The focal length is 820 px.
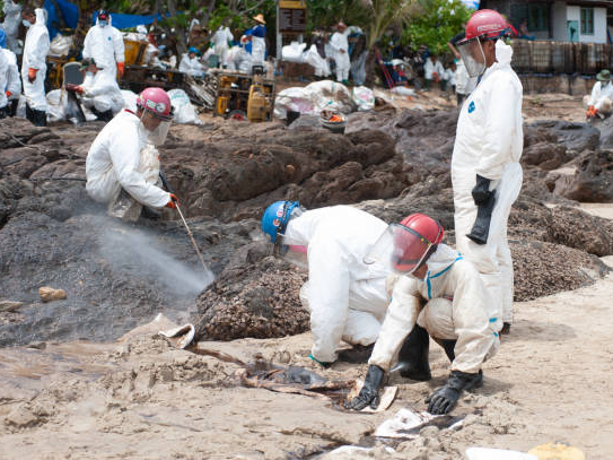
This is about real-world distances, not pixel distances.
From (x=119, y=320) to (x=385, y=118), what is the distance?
13334mm

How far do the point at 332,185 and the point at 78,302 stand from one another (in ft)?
16.8

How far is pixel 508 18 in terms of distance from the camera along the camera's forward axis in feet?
117

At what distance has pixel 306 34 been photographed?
89.0 feet

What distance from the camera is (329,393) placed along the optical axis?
14.1ft

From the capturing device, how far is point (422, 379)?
4462 mm

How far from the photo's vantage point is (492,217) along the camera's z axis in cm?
508

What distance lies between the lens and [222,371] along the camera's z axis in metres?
4.51

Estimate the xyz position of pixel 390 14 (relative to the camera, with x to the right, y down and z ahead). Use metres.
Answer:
(2.82, -7.29, 27.68)

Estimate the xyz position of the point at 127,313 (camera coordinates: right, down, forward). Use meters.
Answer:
(-1.31, 0.61, 5.96)

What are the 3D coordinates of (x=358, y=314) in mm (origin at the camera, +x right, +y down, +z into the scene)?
(314, 513, 4958)

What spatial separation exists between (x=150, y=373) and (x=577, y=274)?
4.09 meters

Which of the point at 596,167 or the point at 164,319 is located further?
the point at 596,167

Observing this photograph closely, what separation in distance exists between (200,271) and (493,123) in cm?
287

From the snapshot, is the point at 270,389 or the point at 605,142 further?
the point at 605,142

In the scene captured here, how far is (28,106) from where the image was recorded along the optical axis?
14779 mm

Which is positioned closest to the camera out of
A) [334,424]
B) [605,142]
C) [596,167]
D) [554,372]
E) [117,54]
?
[334,424]

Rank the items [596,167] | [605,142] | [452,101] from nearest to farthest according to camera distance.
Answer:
[596,167] < [605,142] < [452,101]

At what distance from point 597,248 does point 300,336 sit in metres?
4.05

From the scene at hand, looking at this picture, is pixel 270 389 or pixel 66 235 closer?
pixel 270 389

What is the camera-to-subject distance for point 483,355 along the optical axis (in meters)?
4.10

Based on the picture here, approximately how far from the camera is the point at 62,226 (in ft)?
22.6

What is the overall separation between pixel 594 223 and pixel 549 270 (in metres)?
2.17
